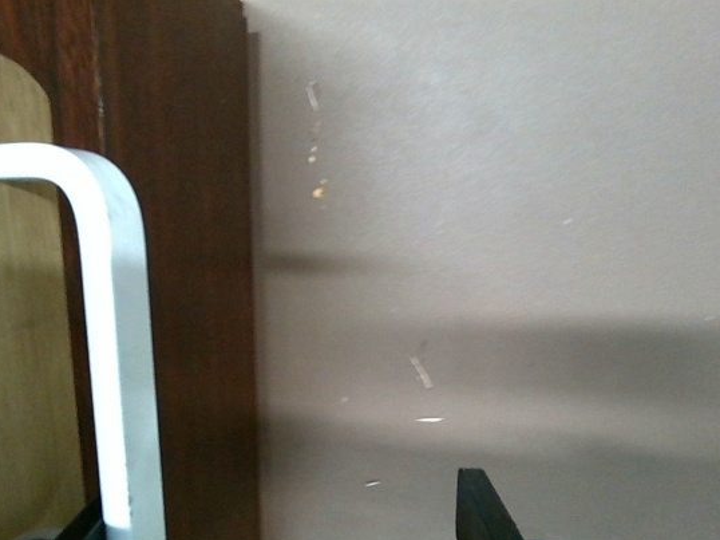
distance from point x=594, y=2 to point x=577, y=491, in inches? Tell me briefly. Going straight from point x=594, y=2 to point x=577, y=491 covers 8.2 in.
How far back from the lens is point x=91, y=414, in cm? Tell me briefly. From the lens, point x=91, y=414 is about 14.7 cm away.
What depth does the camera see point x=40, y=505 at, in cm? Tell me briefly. Point x=40, y=505 is at a depth of 13.2 cm.
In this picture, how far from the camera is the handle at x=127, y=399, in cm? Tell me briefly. The range from the camera to the handle at x=127, y=399 is 11.6 cm.
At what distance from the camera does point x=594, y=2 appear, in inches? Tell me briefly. Relative to the camera, point x=594, y=2 sits at a depth of 8.4 in.
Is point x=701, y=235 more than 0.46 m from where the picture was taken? No.
